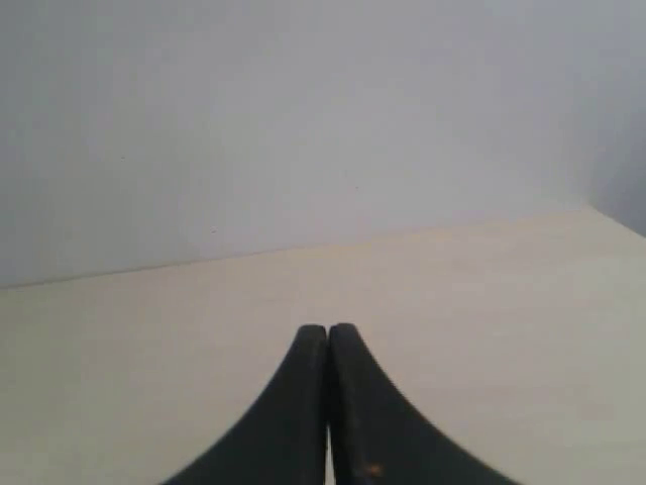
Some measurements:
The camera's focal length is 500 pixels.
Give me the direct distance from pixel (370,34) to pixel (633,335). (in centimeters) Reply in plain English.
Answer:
The distance of pixel (370,34) from pixel (633,335) is about 41.6 centimeters.
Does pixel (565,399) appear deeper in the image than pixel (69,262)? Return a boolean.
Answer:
False
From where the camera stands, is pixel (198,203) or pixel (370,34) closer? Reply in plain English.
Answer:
Of pixel (198,203) and pixel (370,34), the camera is closer to pixel (370,34).
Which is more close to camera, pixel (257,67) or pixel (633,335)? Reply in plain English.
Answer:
From the camera's viewpoint, the closer of pixel (257,67) and pixel (633,335) is pixel (633,335).
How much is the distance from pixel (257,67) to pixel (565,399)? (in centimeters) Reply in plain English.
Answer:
Taking depth into account, pixel (257,67) and pixel (565,399) are 47.0 centimeters apart.
